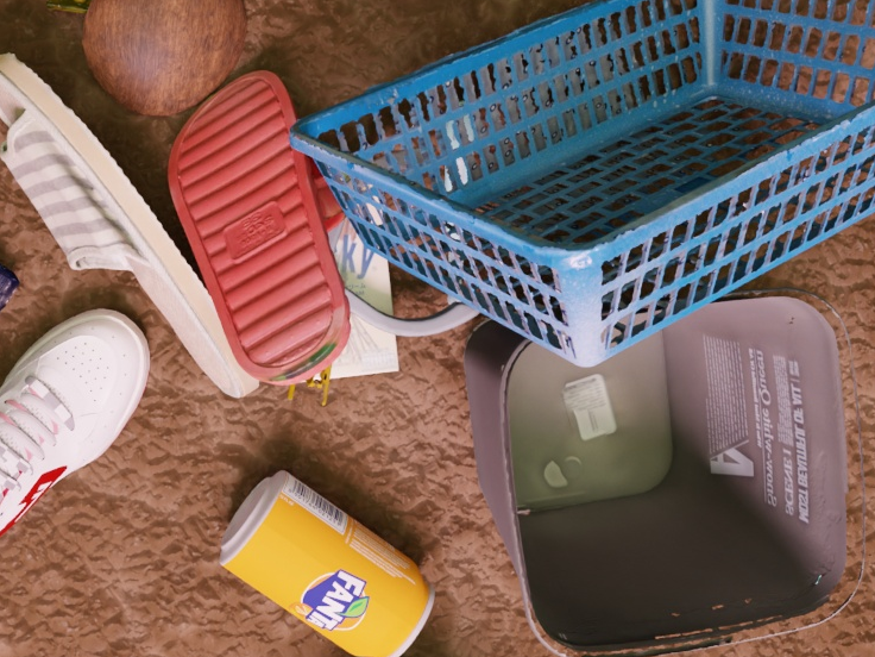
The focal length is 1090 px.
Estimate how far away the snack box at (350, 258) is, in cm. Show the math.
Edges: (312, 163), (333, 378)
Physical size parallel to the image plane ≈ 15.2 cm
Size in pixels = √((333 - 312)² + (378 - 163)²) = 216 px
Depth = focal length · physical size / size in pixels = 1090 · 15.2 / 216 = 76.7 cm
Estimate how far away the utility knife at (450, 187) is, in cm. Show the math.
Edges: (462, 116), (453, 303)
Physical size parallel to the image plane ≈ 13.3 cm
Size in pixels = √((462 - 453)² + (303 - 116)²) = 187 px
Depth = focal length · physical size / size in pixels = 1090 · 13.3 / 187 = 77.5 cm
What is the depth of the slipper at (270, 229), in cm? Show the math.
Edges: (213, 95), (317, 374)
Physical size parallel to the image plane ≈ 19.0 cm
Size in pixels = √((317 - 213)² + (374 - 95)²) = 298 px
Depth = focal length · physical size / size in pixels = 1090 · 19.0 / 298 = 69.5 cm
